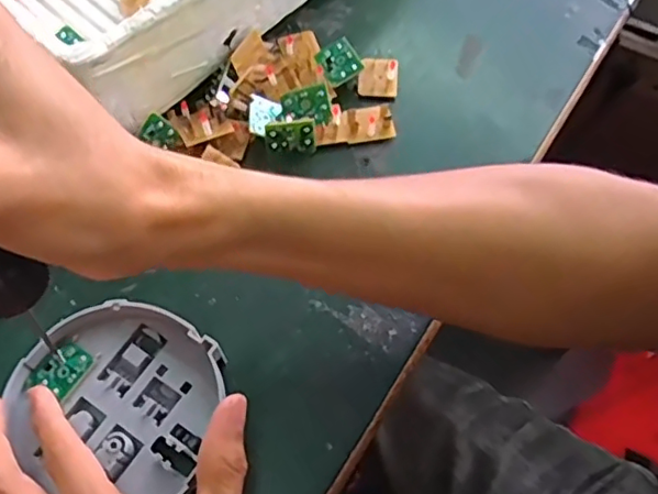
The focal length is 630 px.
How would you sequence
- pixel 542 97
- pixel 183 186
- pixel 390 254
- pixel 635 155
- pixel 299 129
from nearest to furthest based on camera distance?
pixel 183 186, pixel 390 254, pixel 299 129, pixel 542 97, pixel 635 155

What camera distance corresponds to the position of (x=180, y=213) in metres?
0.202

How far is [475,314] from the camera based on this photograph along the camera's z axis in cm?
27.2

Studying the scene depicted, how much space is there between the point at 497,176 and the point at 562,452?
13.09 inches

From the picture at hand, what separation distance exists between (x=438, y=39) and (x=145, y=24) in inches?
8.02

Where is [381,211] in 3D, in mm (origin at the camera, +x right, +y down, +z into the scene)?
(19, -13, 237)

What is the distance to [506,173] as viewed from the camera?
268mm

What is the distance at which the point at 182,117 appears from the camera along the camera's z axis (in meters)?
0.391

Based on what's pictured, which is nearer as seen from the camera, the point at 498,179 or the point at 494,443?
the point at 498,179

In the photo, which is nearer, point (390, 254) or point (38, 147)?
point (38, 147)

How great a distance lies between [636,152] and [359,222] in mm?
706

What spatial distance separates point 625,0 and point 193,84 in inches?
11.51

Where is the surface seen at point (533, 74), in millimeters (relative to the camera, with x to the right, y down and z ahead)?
(132, -111, 427)

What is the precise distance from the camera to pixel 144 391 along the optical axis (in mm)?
301

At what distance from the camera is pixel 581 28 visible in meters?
0.441

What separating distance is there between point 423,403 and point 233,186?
0.368 meters

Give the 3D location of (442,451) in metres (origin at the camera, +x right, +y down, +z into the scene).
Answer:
(0.092, 0.167, 0.516)

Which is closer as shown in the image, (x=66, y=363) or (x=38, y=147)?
(x=38, y=147)

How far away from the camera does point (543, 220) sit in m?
0.253

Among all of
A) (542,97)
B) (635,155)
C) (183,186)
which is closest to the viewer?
(183,186)

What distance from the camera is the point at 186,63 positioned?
37.4cm

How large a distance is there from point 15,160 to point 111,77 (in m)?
0.184

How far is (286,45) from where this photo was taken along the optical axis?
0.424 meters
